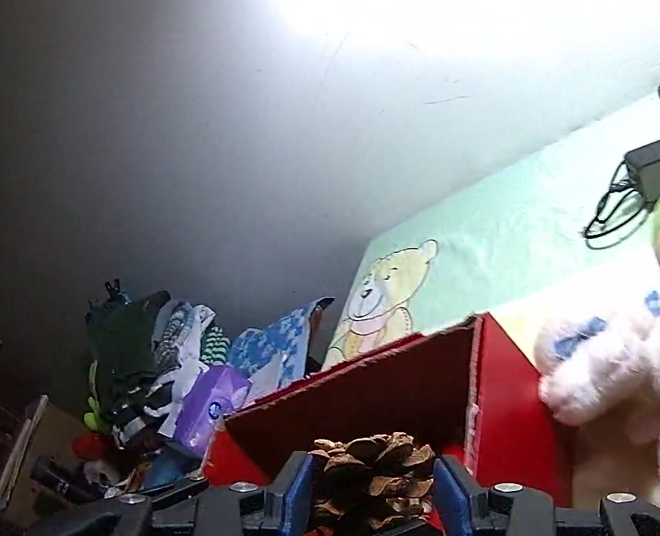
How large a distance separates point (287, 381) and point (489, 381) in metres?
0.525

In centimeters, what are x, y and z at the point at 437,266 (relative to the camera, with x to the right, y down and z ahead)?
(13.7, -0.3, 65.2)

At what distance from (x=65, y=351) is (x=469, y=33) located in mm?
1457

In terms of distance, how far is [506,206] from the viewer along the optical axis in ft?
2.063

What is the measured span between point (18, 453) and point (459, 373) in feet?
4.390

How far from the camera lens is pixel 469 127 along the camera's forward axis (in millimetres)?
679

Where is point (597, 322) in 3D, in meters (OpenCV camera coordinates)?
(0.172, 0.032, 0.301)

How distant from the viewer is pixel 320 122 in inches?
29.28

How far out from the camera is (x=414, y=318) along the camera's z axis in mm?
607

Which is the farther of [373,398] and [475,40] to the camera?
[475,40]

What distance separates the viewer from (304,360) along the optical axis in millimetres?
794

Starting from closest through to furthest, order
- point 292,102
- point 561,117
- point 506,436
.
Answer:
point 506,436, point 561,117, point 292,102

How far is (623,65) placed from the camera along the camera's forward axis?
1.783 feet

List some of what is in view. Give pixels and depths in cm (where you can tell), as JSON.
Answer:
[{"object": "brown pine cone", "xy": [373, 482]}, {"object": "open red box", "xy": [498, 395], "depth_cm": 27.8}]

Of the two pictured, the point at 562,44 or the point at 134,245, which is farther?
the point at 134,245

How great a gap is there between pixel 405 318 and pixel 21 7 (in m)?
0.834

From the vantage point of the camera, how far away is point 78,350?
145.1cm

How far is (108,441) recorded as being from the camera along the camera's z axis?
3.639 feet
